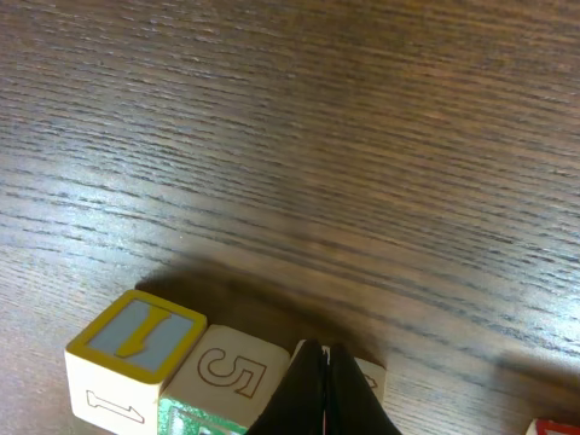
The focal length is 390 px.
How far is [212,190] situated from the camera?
11.2cm

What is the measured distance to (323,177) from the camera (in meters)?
0.10

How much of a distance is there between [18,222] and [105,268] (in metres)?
0.03

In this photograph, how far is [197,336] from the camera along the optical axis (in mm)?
123

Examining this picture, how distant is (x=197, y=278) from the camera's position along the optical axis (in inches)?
5.06

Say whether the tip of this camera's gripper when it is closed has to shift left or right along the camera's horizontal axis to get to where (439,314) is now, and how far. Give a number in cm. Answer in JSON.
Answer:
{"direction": "right", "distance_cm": 3.4}

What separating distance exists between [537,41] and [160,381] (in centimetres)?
12.1

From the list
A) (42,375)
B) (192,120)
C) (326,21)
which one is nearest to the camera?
(326,21)

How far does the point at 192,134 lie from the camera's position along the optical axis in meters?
0.11

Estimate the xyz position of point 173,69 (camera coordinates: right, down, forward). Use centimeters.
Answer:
(-2.9, -3.7, 10.0)

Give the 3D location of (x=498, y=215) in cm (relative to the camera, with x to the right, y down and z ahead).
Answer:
(5.0, 0.0, 9.0)

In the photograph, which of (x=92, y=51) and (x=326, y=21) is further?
(x=92, y=51)

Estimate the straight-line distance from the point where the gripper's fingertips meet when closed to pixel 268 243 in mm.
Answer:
36

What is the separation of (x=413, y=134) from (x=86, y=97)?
0.09 meters

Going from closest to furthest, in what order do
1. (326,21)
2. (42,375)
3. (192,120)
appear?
1. (326,21)
2. (192,120)
3. (42,375)

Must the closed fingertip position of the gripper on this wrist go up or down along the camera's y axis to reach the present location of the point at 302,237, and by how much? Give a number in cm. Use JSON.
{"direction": "up", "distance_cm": 2.9}

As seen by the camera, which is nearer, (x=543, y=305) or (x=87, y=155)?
(x=543, y=305)

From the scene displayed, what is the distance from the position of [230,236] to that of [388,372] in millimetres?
66

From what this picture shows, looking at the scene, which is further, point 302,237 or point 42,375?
point 42,375

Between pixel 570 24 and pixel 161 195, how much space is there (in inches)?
4.23

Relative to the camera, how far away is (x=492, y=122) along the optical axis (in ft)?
0.27

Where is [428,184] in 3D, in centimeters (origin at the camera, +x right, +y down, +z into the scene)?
(3.4, -0.8, 9.2)

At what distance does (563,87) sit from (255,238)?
0.08 metres

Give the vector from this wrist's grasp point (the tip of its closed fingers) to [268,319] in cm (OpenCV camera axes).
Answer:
(-1.4, -0.2, 3.3)

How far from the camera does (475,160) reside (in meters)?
0.09

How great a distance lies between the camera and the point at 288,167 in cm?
10.2

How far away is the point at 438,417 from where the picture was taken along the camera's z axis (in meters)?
0.12
